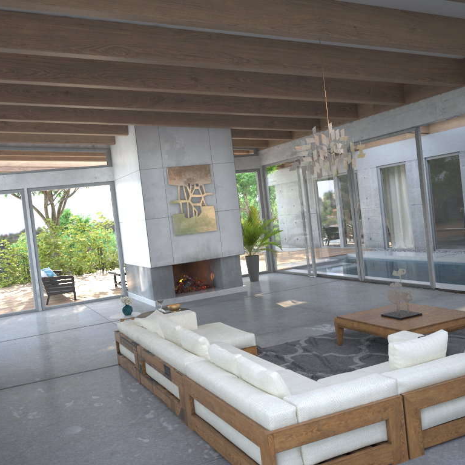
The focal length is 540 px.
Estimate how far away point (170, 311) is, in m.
7.37
